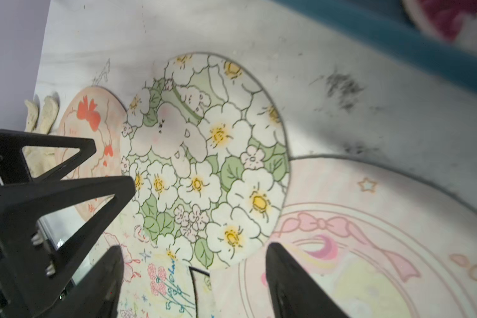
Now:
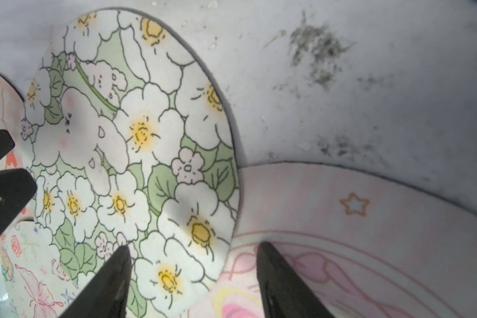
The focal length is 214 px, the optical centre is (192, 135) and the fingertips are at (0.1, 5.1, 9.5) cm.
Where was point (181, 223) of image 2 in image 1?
[245, 197]
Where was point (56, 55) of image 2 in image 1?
[157, 80]
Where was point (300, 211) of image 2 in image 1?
[330, 189]
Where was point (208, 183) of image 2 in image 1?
[267, 169]
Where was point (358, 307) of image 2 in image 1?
[369, 253]
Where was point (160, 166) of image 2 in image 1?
[231, 157]
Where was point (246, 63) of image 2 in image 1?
[296, 94]
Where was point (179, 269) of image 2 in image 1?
[241, 229]
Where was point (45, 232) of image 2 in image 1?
[133, 204]
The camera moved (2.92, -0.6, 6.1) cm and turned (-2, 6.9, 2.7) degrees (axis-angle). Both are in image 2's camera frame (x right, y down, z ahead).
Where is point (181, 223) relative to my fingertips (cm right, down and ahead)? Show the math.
Same point in image 1: (245, 197)
Lens distortion: small
Without the rotation = (245, 197) rotated by (2, -6.9, -2.7) degrees = (221, 186)
Parallax in x = 221 - 181 = 40 px
Pixels from centre = 221 - 192 = 29 px
Depth = (focal length * move right - pixels from centre * move ahead) / parallax = (214 * 2.92 - 29 * 6.1) / 40 = (624.88 - 176.9) / 40 = 447.98 / 40 = 11.2 cm
Right of the camera: about -0.6 cm
Down from the camera: about 4.3 cm
Offset = (right, down, depth) - fingertips = (-0.6, 4.3, 11.2) - (0.1, 5.1, 9.5) = (-0.7, -0.8, 1.7) cm
Between the fingers? no
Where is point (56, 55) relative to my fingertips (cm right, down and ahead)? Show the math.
Same point in image 1: (157, 80)
Lens distortion: small
Without the rotation = (157, 80) rotated by (2, -6.9, -2.7) degrees = (127, 73)
Parallax in x = 127 - 56 = 71 px
Pixels from centre = 127 - 192 = -65 px
Depth = (focal length * move right - pixels from centre * move ahead) / parallax = (214 * 2.92 - (-65) * 6.1) / 71 = (624.88 - (-396.5)) / 71 = 1021.38 / 71 = 14.4 cm
Right of the camera: about -9.2 cm
Down from the camera: about -5.1 cm
Offset = (right, down, depth) - fingertips = (-9.2, -5.1, 14.4) - (0.1, 5.1, 9.5) = (-9.3, -10.2, 4.9) cm
Between the fingers? no
